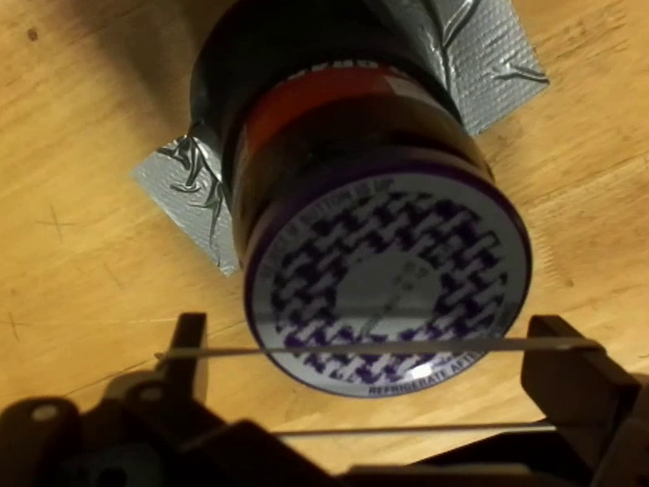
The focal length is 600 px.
By how much does the camera's distance to the surface at (536, 252) exceed its distance to the surface at (96, 479)? [inches]
Answer:
Just about 8.3 in.
By how much does the camera's distance to the bottle at (375, 240) exceed its distance to the surface at (46, 429)? [inches]
Answer:
Just about 1.7 in.
By how much does the camera's distance to the surface at (404, 369) exceed its distance to the surface at (388, 256)? [inches]
Answer:
Just about 0.9 in.
